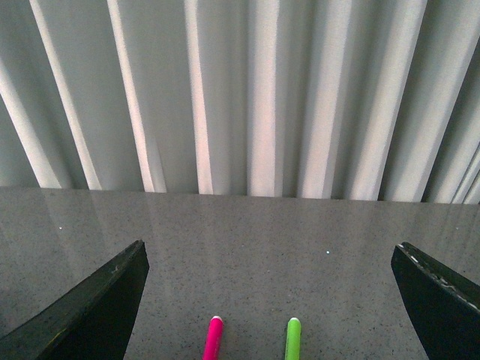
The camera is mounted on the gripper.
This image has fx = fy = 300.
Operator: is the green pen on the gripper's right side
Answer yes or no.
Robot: Yes.
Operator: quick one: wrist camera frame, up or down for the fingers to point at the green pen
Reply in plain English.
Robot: Move the hand down.
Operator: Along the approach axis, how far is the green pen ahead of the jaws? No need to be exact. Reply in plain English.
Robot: Estimated 15cm.
